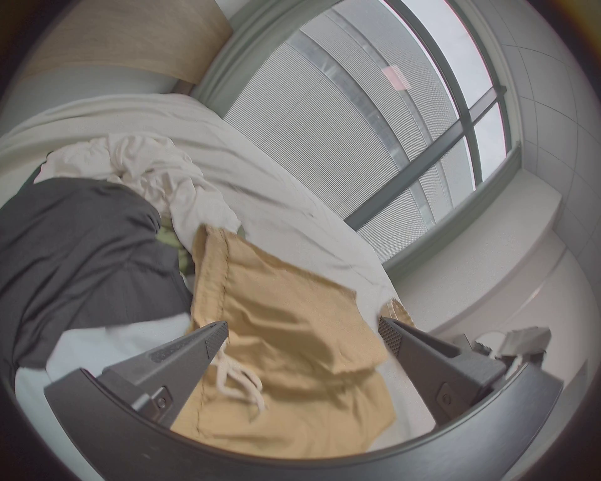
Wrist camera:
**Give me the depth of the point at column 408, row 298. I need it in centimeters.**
162.0 centimeters

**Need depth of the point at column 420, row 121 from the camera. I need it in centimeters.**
95.4 centimeters

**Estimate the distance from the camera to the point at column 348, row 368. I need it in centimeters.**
20.8 centimeters

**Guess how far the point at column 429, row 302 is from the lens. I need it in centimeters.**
141.8 centimeters

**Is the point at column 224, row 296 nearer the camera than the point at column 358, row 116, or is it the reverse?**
the point at column 224, row 296

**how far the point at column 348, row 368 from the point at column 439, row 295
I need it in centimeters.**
191.4 centimeters

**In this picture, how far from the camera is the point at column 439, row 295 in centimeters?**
137.4 centimeters

